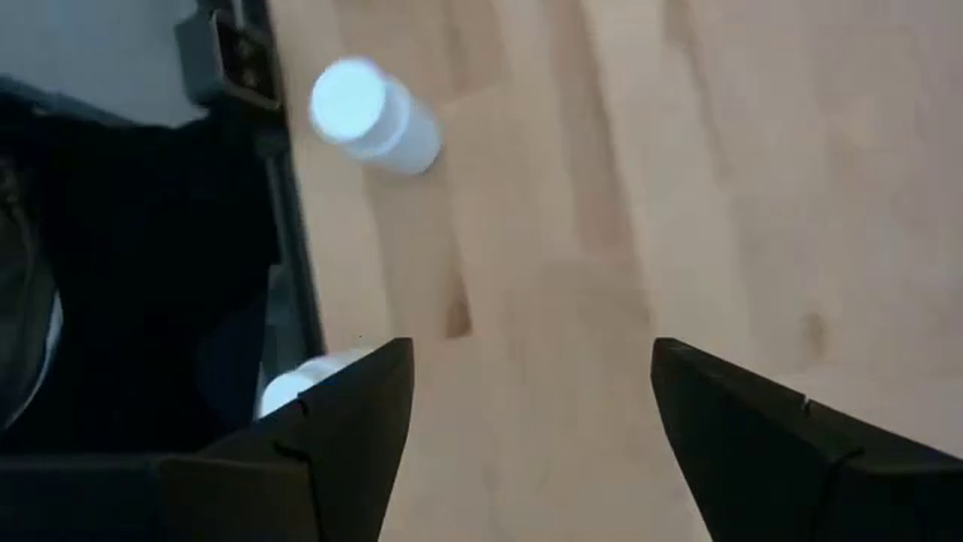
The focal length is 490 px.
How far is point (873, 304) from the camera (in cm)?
21.9
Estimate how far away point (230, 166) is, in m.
0.314
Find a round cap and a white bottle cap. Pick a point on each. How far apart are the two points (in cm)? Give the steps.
Round cap: at (349, 95), depth ≈ 20.3 cm
White bottle cap: at (369, 118), depth ≈ 20.2 cm
Gap across the image ≈ 1.3 cm
Depth gap = 20.3 − 20.2 = 0.1 cm
Total distance = √(gap across the image² + depth gap²) = √(1.3² + 0.1²) = 1.3 cm
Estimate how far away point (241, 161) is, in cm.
31.0
